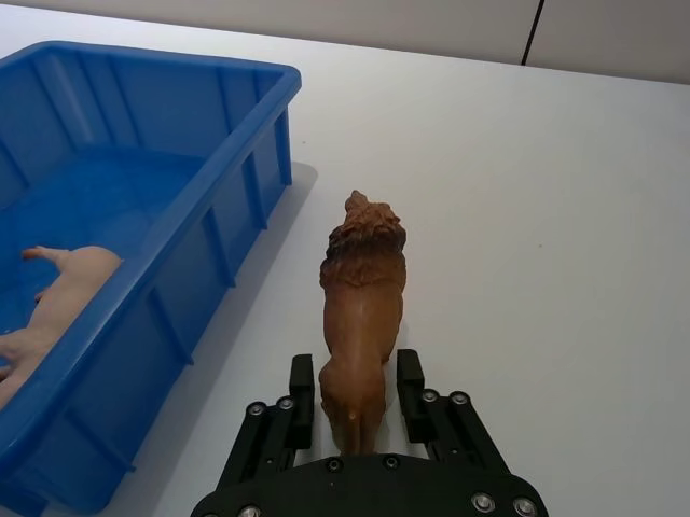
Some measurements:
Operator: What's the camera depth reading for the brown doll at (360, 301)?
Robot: 161 millimetres.
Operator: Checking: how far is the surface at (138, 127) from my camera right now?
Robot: 295 millimetres.
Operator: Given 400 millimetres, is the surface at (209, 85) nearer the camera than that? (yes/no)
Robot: Yes.
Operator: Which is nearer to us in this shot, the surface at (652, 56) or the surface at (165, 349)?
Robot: The surface at (165, 349).
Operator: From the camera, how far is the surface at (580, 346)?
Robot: 203 millimetres.
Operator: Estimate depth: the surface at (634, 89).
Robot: 393 millimetres.
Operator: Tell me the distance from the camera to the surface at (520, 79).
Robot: 410 millimetres.
